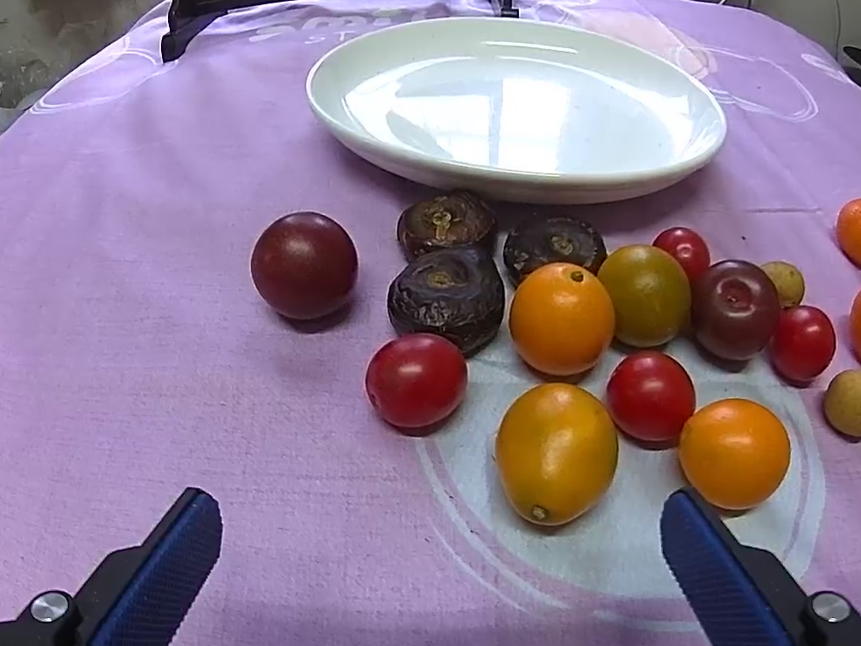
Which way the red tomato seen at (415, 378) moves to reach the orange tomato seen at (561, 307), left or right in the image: right.
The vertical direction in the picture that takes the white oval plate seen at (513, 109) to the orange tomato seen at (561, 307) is down.
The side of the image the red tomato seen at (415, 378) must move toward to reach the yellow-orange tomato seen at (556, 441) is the right.
